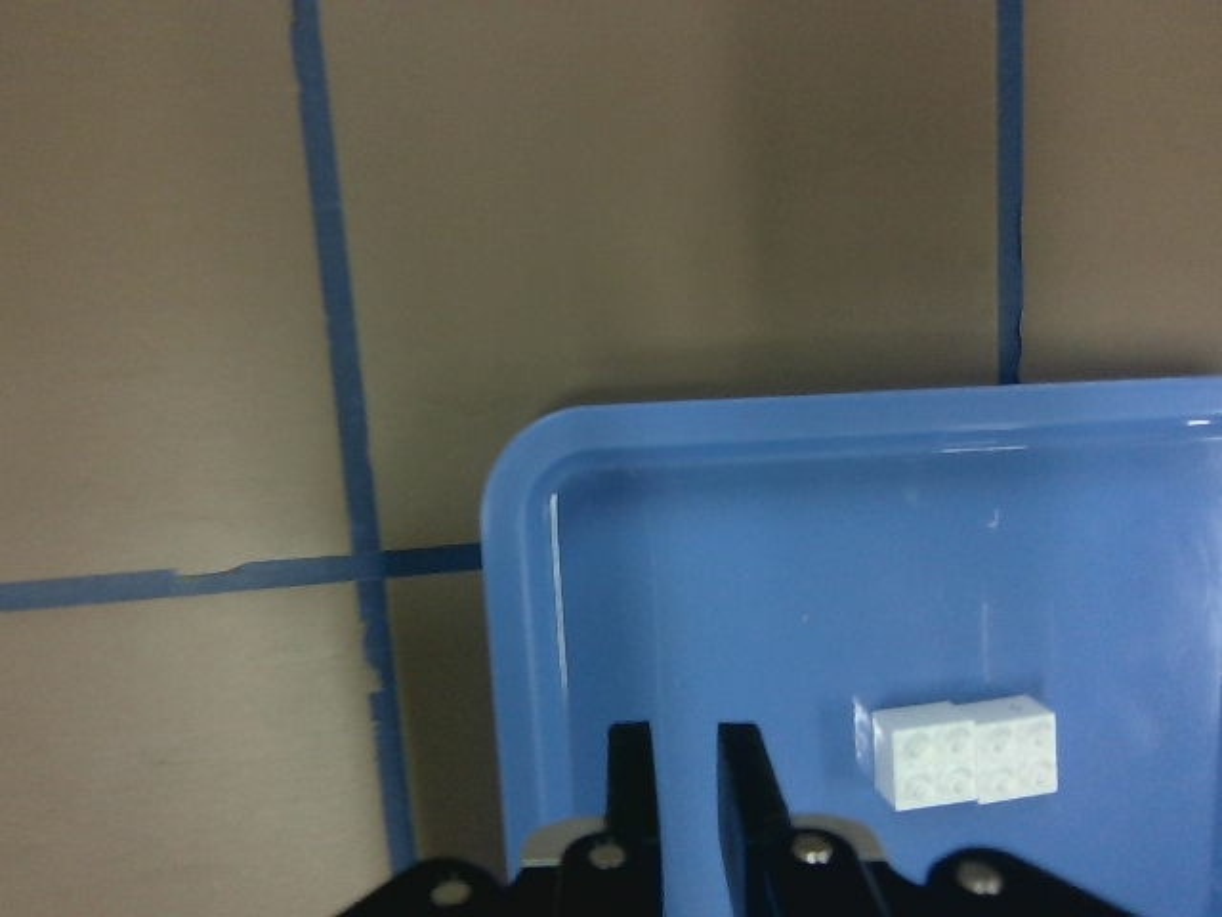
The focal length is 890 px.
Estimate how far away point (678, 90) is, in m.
0.304
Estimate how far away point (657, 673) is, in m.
0.327
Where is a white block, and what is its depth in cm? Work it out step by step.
Pixel: (923, 744)
Edges: (921, 706), (927, 807)
Size in the image = sqrt((927 - 921)**2 + (807 - 706)**2) = 101 px
Physical size ~ 3.6 cm
Depth = focal length * physical size / size in the image = 890 * 3.6 / 101 = 31.7 cm
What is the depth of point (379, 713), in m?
0.317
